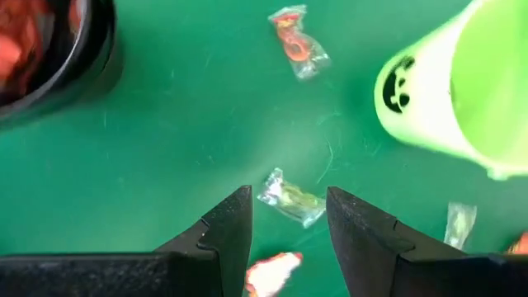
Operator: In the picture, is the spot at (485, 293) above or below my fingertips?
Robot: below
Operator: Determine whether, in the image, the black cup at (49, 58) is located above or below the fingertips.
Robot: above
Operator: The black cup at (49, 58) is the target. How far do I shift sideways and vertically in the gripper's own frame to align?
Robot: 194 mm left, then 53 mm up
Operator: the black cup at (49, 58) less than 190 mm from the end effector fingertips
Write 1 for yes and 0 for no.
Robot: 0
